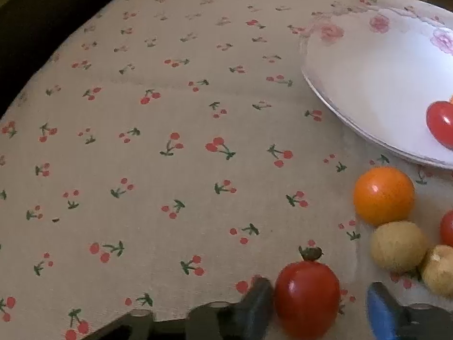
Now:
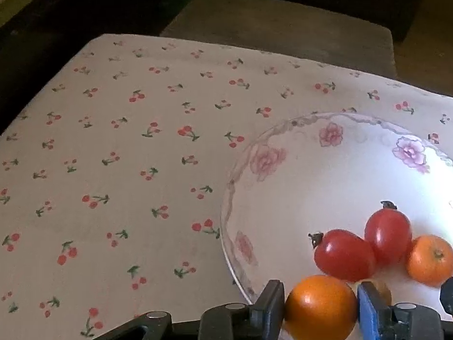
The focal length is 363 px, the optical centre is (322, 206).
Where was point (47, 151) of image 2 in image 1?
[126, 36]
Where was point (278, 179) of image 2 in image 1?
[338, 48]
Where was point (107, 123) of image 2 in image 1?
[181, 18]
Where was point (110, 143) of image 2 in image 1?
[186, 29]
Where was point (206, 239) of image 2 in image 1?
[279, 87]
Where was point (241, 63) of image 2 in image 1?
out of view
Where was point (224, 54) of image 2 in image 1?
out of view
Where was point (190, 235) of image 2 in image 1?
[264, 84]
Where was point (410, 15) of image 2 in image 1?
out of view
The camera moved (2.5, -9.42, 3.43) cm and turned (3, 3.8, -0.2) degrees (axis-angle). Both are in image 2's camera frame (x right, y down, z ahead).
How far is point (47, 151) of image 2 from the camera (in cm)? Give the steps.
Match in image 1: (126, 36)
Lens distortion: too large to triangulate
Depth by eye ≈ 21.8 cm
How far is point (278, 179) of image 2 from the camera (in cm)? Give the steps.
Match in image 1: (338, 48)
Lens distortion: too large to triangulate
Depth by eye ≈ 24.4 cm
